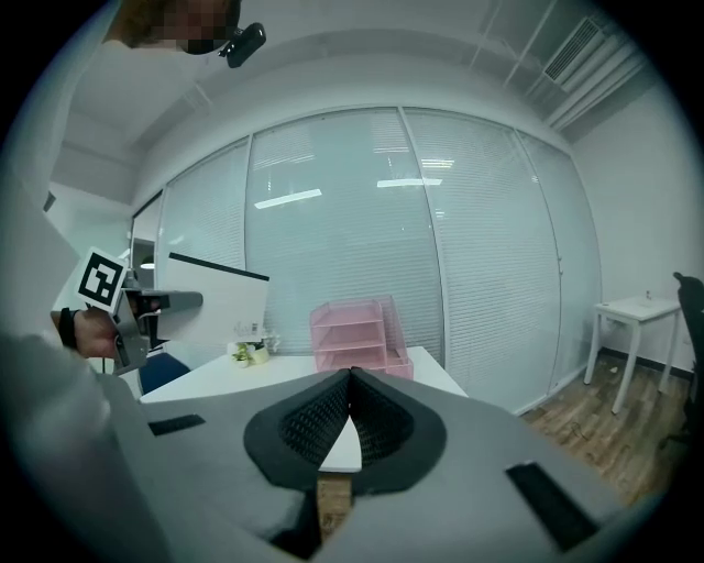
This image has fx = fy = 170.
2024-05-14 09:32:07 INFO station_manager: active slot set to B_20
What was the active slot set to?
The active slot was set to B_20.
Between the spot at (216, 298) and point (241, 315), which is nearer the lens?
the spot at (216, 298)
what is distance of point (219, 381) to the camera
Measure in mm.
531 mm
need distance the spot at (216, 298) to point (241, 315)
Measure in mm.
60 mm
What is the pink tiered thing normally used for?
It is normally used for holding and sorting papers or desk items.
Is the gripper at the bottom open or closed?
Nearly closed, tips together
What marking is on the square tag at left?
A black-and-white fiducial marker pattern
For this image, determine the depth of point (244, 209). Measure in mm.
885 mm
